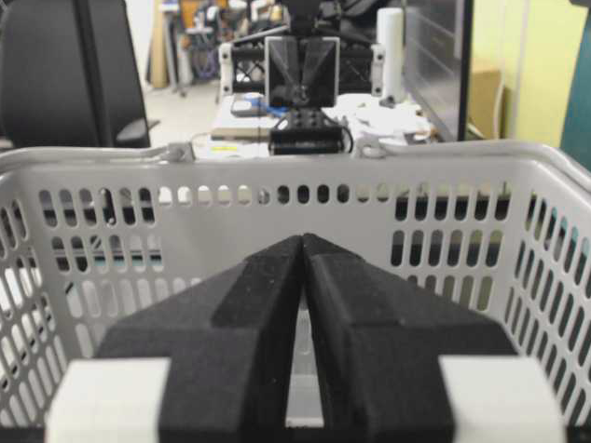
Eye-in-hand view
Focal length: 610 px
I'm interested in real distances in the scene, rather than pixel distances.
The distance separating pixel (490, 379) and pixel (200, 196) is roughly three hundred seventeen millimetres.
Pixel (51, 348) appears at a camera distance of three hundred eighty-four millimetres.
Straight-line distance, pixel (145, 401) to pixel (422, 376): thirty-six millimetres.
